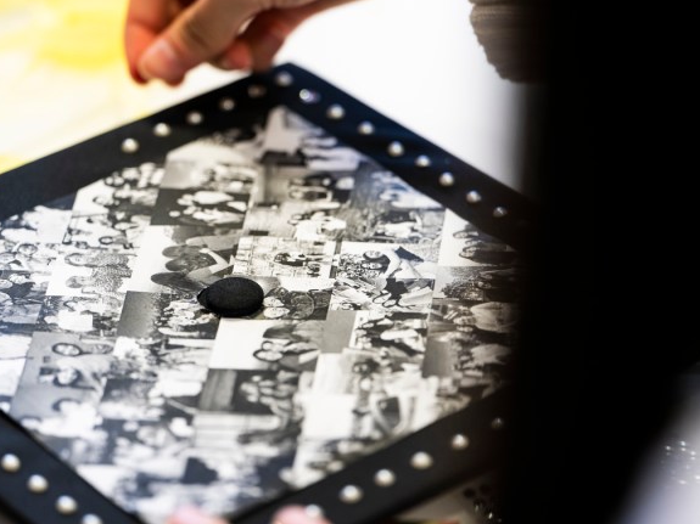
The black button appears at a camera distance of 0.675 m.
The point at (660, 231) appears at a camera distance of 0.562 m.
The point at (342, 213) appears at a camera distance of 0.729 m.
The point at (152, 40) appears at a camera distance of 0.833 m.
